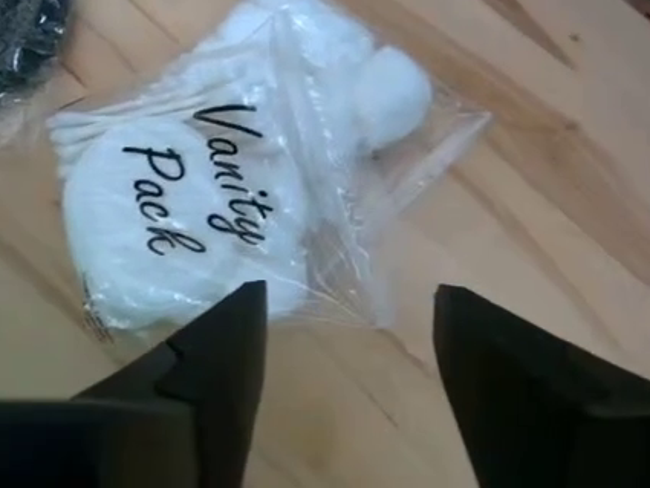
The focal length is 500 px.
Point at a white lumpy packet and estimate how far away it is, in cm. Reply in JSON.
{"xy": [210, 199], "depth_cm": 14.8}
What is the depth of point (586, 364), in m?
0.068
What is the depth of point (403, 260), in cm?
18.3
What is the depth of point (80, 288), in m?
0.174
